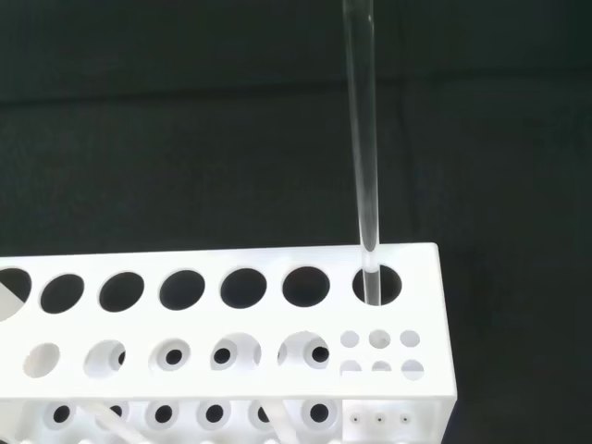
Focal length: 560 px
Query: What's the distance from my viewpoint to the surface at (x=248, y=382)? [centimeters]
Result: ~23 centimetres
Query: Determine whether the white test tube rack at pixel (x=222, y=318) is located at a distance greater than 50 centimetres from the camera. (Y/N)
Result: N
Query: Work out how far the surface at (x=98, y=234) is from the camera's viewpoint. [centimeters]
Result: ~39 centimetres
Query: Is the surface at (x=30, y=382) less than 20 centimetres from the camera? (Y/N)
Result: N
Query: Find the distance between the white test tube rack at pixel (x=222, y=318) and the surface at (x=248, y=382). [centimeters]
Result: ~3 centimetres
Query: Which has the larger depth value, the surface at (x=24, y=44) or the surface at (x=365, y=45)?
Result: The surface at (x=24, y=44)
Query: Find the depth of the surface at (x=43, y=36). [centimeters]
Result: ~53 centimetres
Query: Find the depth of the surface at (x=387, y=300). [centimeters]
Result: ~25 centimetres
